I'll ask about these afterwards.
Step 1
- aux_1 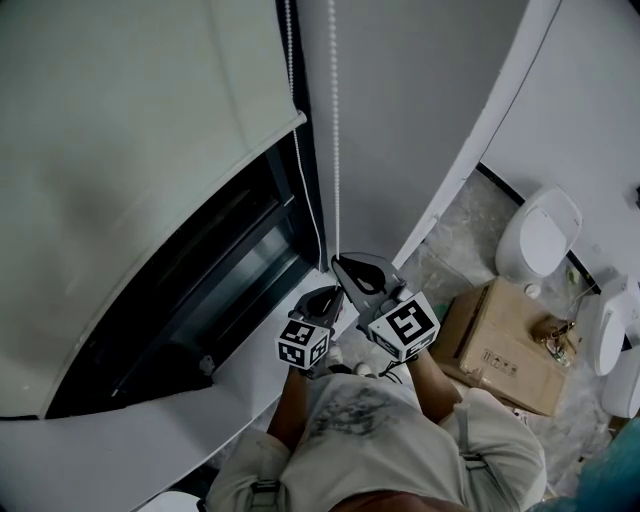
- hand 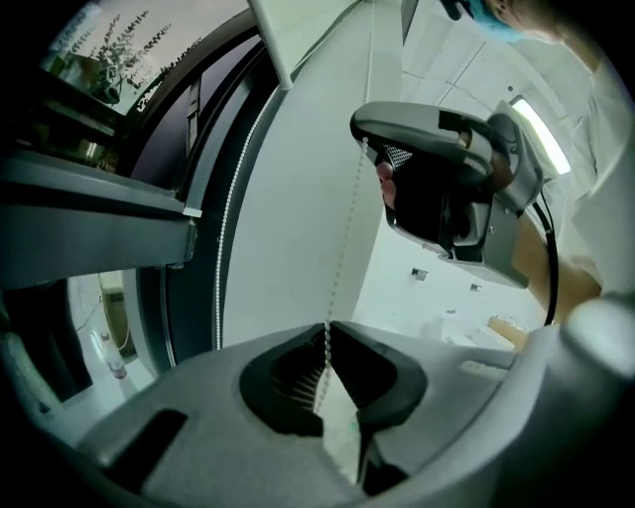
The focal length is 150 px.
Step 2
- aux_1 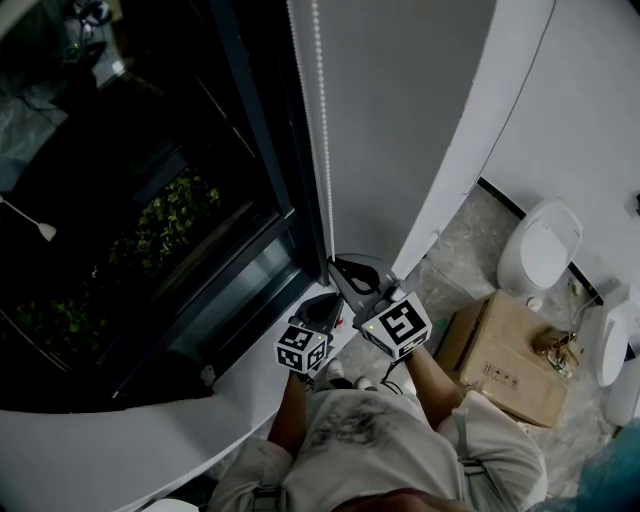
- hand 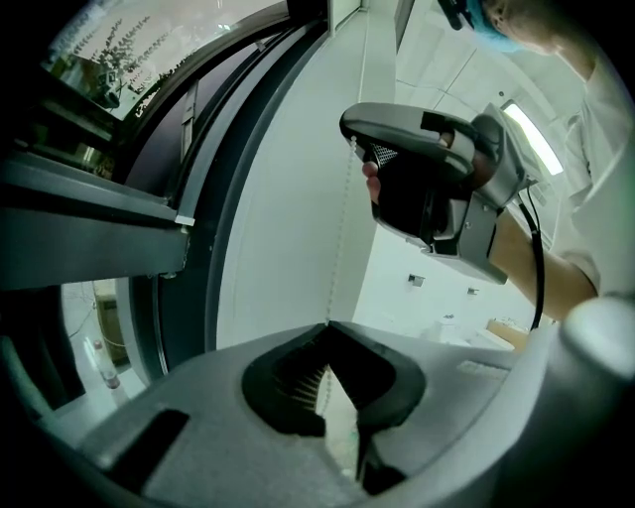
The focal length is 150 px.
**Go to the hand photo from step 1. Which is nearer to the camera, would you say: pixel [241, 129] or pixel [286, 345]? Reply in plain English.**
Of pixel [241, 129] and pixel [286, 345], the one in front from the camera's view is pixel [286, 345].

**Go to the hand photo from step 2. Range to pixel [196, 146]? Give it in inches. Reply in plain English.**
The distance from the camera to pixel [196, 146] is 6 in.

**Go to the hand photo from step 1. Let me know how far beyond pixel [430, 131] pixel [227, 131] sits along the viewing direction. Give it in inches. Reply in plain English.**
The camera's distance to pixel [227, 131] is greater than its distance to pixel [430, 131] by 4 in.

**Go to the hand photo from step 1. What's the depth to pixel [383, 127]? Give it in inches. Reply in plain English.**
Looking through the camera, pixel [383, 127] is about 3 in away.

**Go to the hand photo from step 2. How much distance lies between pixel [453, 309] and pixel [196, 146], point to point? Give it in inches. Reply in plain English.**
The estimated distance from pixel [196, 146] to pixel [453, 309] is 100 in.

